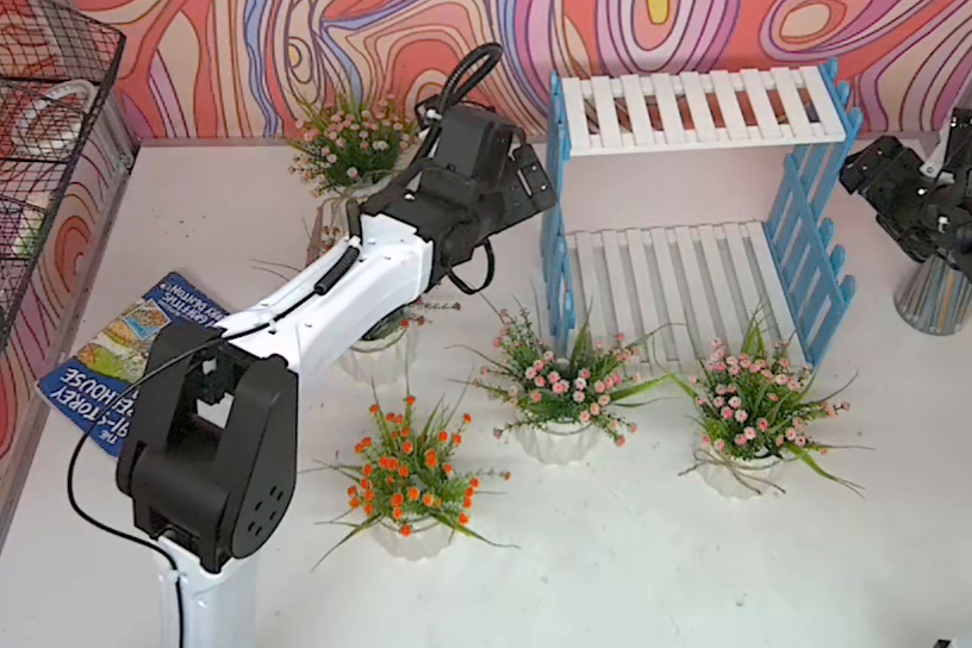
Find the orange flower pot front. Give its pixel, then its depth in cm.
(402, 490), 75.0 cm
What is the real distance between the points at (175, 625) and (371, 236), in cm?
28.9
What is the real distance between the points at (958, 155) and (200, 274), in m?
0.83
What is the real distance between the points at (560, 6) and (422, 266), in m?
0.58
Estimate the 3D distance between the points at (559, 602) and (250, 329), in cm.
47.2
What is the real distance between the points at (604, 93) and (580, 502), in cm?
42.0
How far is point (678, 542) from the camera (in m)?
0.88
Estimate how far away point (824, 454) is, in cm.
80.0
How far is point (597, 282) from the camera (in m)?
1.06
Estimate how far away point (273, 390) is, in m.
0.50
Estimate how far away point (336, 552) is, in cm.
72.8
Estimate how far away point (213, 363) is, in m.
0.54
